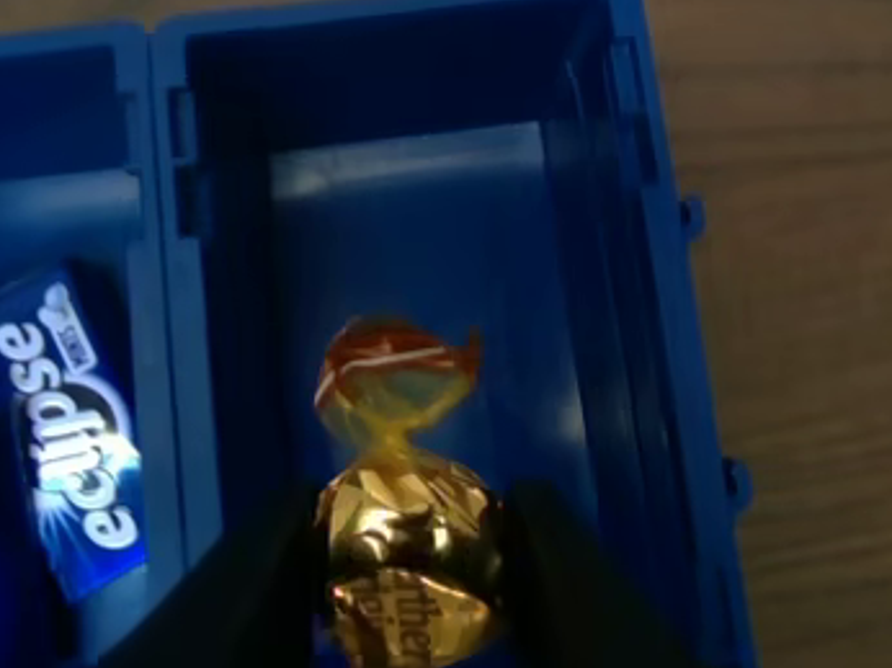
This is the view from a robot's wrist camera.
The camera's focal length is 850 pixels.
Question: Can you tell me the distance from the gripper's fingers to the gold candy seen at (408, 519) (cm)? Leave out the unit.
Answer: 2.0

